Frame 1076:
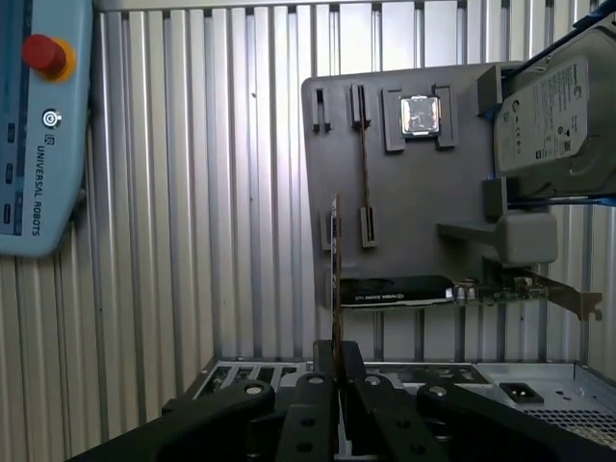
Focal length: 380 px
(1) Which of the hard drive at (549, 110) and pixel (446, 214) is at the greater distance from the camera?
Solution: pixel (446, 214)
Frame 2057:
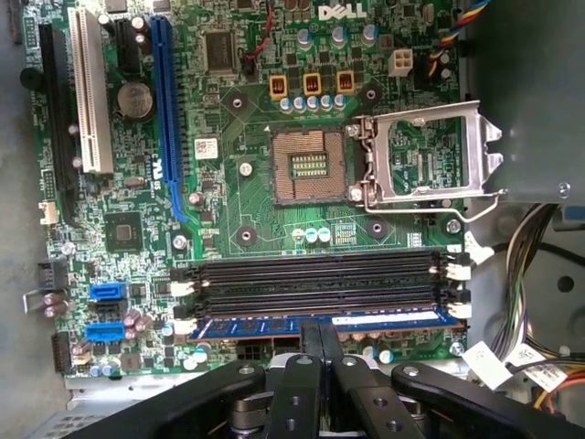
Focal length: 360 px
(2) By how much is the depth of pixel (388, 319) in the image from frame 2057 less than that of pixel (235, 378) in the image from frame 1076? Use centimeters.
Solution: 14.6
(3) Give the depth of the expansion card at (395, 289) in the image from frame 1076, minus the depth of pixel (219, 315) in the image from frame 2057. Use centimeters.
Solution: 8.1
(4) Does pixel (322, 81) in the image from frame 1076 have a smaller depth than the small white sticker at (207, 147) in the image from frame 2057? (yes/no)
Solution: no
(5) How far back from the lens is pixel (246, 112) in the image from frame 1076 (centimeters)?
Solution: 35.7
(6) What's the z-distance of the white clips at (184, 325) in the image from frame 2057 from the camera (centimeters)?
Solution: 19.5
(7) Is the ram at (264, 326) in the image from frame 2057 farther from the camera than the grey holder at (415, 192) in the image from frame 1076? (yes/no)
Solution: no
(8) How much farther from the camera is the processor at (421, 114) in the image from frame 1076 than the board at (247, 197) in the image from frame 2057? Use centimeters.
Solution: 12.6
